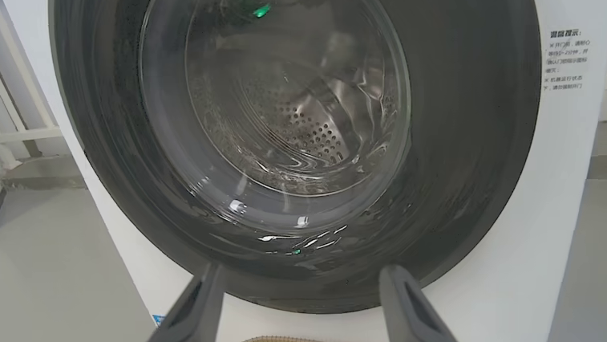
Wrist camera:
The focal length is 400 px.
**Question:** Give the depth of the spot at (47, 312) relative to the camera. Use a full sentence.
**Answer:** From the viewpoint of this photo, the spot at (47, 312) is 854 mm away.

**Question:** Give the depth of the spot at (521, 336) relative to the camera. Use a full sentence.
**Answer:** From the viewpoint of this photo, the spot at (521, 336) is 440 mm away.

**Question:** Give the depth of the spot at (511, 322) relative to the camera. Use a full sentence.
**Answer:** From the viewpoint of this photo, the spot at (511, 322) is 435 mm away.

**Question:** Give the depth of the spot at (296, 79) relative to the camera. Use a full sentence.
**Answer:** From the viewpoint of this photo, the spot at (296, 79) is 428 mm away.

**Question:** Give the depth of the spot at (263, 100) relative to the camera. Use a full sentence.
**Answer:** From the viewpoint of this photo, the spot at (263, 100) is 451 mm away.

